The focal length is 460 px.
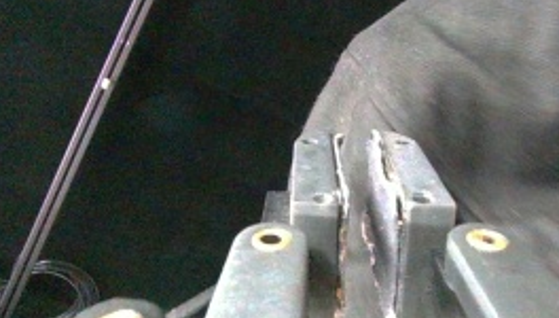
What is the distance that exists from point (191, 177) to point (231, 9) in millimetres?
451

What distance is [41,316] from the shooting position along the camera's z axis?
1346 millimetres

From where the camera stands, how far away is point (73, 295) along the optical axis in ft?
4.393

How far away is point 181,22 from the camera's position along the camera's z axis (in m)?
1.073

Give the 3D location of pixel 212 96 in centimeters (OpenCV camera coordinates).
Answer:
(-16.5, -15.8, 116.5)

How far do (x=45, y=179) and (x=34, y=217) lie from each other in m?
0.114

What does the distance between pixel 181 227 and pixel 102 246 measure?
212 millimetres

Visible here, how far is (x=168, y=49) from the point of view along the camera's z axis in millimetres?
1095

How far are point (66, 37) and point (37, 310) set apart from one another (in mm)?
780

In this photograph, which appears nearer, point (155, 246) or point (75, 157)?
point (75, 157)

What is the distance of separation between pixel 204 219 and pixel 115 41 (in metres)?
0.533

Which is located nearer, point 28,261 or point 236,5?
point 236,5

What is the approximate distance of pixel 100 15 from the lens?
1027 millimetres

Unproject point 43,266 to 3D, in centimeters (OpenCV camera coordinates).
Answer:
(-62.4, 28.3, 127.7)

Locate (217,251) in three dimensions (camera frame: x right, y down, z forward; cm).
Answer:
(-17.8, 26.6, 136.7)

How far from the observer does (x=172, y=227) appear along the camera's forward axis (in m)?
1.309

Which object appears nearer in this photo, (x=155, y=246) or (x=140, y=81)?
(x=140, y=81)

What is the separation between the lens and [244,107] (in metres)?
1.194

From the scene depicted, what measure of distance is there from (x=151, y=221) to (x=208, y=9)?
590 millimetres

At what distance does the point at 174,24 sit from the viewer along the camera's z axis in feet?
3.516

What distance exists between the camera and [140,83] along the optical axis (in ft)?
3.664
